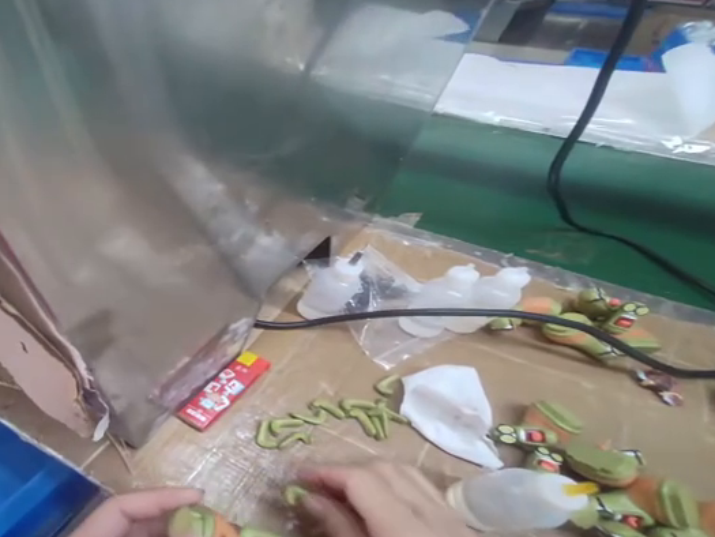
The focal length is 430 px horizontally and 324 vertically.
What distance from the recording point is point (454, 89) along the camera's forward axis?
919 millimetres

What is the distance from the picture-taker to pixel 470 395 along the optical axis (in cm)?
36.4

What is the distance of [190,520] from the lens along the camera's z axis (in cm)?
17.1

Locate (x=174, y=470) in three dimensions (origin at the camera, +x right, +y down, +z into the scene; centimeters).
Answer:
(-11.4, 17.8, 25.1)

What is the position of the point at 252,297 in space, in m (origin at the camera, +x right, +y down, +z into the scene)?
(-0.071, 0.026, 0.297)

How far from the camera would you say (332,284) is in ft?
1.14

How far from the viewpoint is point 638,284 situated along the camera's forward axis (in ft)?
1.81

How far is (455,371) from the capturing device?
379 millimetres

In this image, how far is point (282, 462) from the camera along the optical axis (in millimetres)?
281

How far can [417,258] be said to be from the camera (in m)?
0.49

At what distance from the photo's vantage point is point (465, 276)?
0.36 m
